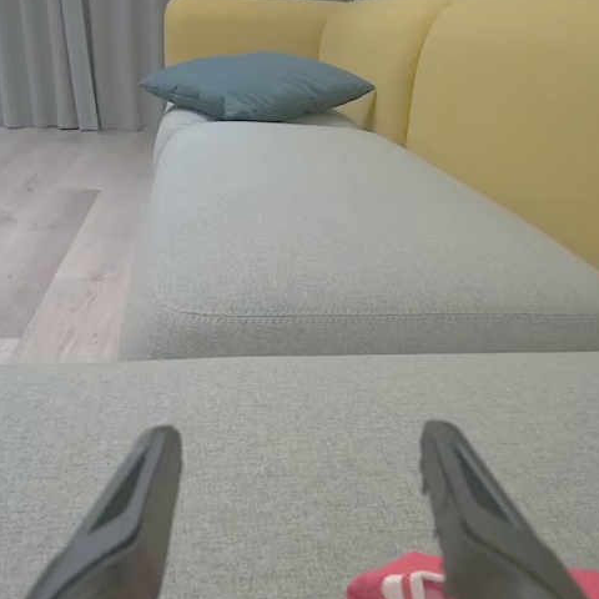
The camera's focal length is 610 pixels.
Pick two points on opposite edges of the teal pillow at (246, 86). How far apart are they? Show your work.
Actual span ≈ 65.4 cm
Endpoints: (141, 86), (372, 86)
Span in pixels = 372 - 141 = 231 px
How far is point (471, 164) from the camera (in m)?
1.17
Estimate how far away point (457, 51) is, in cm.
124.6
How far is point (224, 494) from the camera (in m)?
0.28
